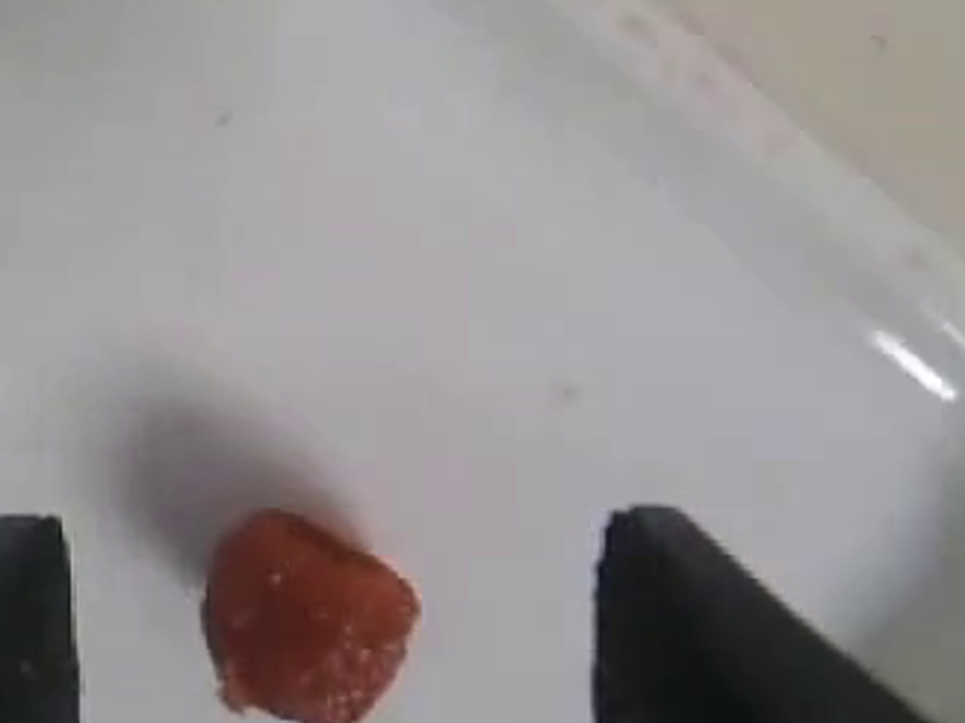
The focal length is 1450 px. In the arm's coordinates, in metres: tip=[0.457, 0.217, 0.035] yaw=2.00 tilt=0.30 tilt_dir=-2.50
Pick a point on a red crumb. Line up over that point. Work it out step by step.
Red crumb: at (311, 618)
Spot straight below the gripper: (357, 459)
Gap right in the image: about -0.005 m
Gap up in the image: about -0.013 m
Image right, in the arm's axes = (cos(yaw), sin(yaw)) = (cos(2.00), sin(2.00)) = (-0.416, 0.909)
Image up, in the arm's axes = (-sin(yaw), cos(yaw)) = (-0.909, -0.416)
Move = gap right * image right + gap up * image up = -0.005 * (-0.416, 0.909) + (-0.013) * (-0.909, -0.416) = (0.014, 0.001) m
Goal = tip + move = (0.457, 0.217) + (0.014, 0.001) = (0.471, 0.218) m
Distance to move = sqrt(0.014^2 + 0.001^2) = 0.014 m
Lined up before moving (within 0.02 m)? 0.014 < 0.02, so yes
